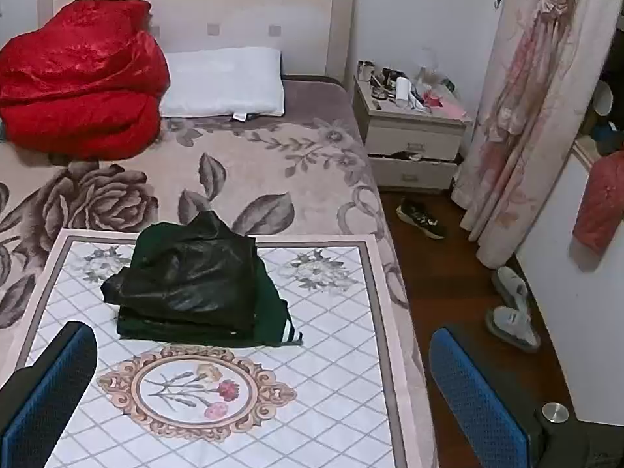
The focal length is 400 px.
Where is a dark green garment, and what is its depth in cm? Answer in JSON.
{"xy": [270, 330], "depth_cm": 80.7}
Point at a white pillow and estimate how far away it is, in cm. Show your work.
Pixel: (231, 80)
Endpoints: (170, 83), (282, 83)
Span in the image = 282 - 170 = 112 px
Actual span ≈ 44.0 cm
Distance from the camera = focal length × actual span / span in the image = 400 × 44.0 / 112 = 157.1 cm
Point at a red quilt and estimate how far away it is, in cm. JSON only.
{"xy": [78, 86], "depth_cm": 116.0}
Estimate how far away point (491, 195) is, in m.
1.483
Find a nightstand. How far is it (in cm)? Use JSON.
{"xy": [390, 130], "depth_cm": 164.1}
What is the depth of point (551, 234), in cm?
125.5
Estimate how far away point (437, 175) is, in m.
1.794
